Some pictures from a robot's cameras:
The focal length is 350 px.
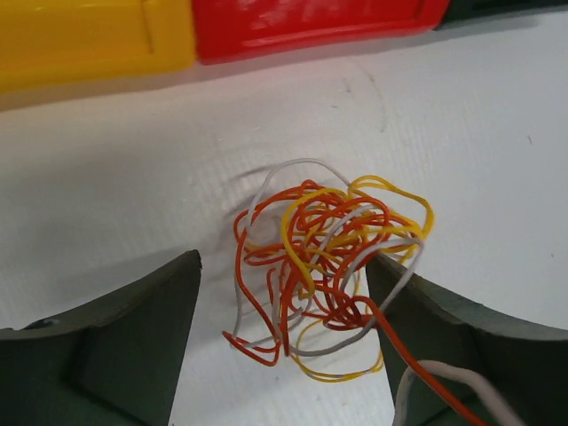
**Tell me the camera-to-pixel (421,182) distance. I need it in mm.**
Estimated at 206 mm.

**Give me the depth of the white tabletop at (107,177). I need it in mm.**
It's 151 mm away.

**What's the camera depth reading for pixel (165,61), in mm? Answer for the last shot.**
Roughly 129 mm.

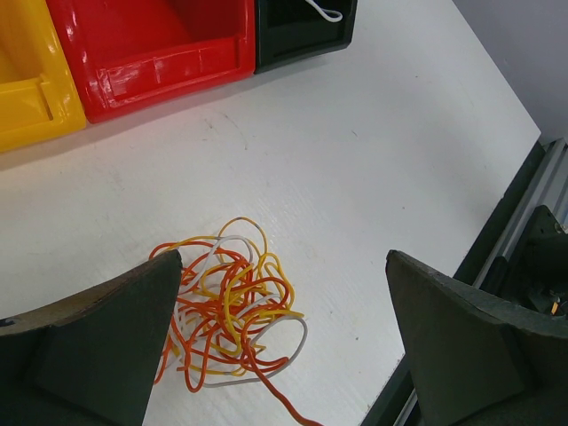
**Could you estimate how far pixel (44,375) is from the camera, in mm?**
66 mm from the camera.

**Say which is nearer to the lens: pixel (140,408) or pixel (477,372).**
That's pixel (477,372).

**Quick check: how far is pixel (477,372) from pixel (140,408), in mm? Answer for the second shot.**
Close to 98 mm.

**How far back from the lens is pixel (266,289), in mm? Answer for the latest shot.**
Depth: 230 mm.

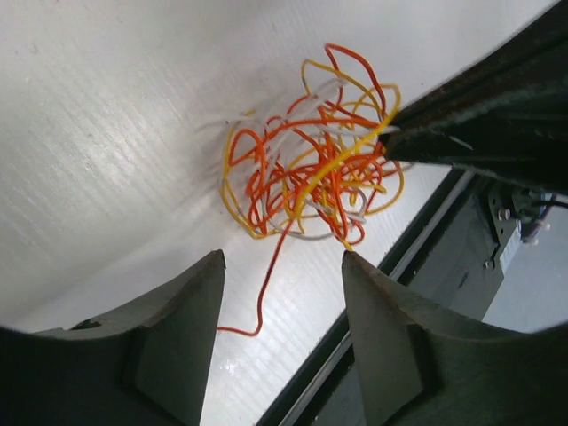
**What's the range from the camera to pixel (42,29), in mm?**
It's about 125 mm away.

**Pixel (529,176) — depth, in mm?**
Somewhere near 126 mm.

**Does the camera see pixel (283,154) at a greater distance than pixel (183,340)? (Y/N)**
Y.

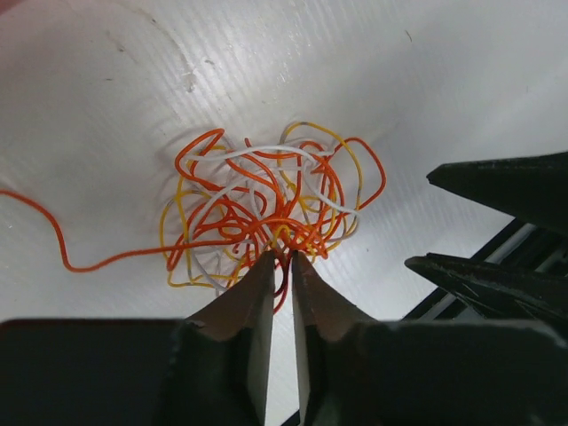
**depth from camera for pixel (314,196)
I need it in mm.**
It's 187 mm away.

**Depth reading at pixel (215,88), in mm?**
150 mm from the camera.

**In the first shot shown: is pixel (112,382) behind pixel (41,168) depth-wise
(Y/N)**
N.

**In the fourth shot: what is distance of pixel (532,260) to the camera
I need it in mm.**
I'd say 288 mm.

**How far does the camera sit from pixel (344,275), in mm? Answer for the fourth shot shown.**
The camera is 215 mm from pixel (344,275).

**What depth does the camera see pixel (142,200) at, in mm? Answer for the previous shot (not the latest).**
Around 153 mm.

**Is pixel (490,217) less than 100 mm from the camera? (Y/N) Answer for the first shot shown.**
N.

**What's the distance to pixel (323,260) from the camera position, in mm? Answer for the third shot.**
Approximately 224 mm.

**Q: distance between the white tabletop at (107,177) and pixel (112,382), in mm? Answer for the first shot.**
My estimate is 101 mm.

